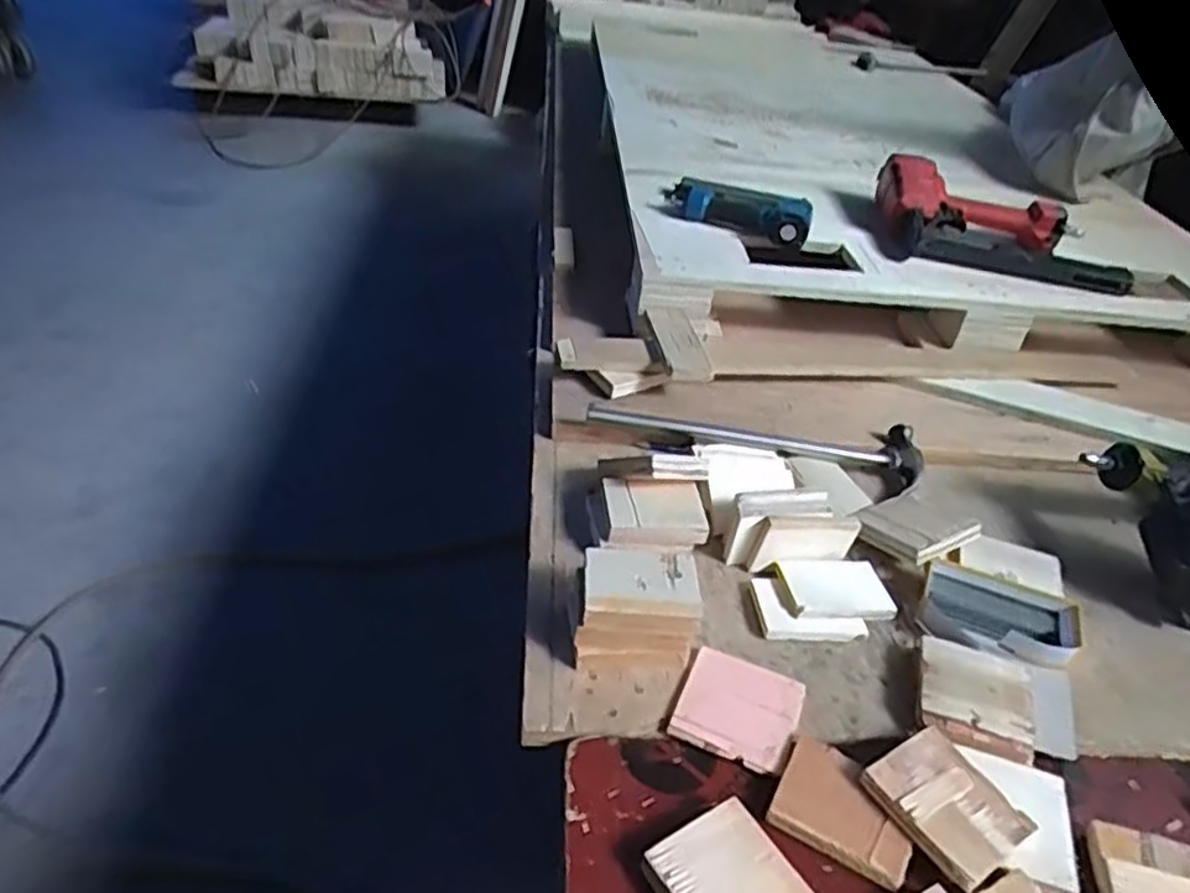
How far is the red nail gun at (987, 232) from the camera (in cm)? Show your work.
Opposite edges: (885, 224), (1133, 274)
Physical size ~ 35.2 cm
Size in pixels = sqrt((1133 - 885)**2 + (274 - 224)**2) = 253 px
Focal length ~ 810 px
Depth = focal length * physical size / size in pixels = 810 * 35.2 / 253 = 112.7 cm
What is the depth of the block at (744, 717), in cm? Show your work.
Opposite edges: (682, 686), (795, 732)
Physical size ~ 9.5 cm
Size in pixels = sqrt((795 - 682)**2 + (732 - 686)**2) = 122 px
Depth = focal length * physical size / size in pixels = 810 * 9.5 / 122 = 63.1 cm
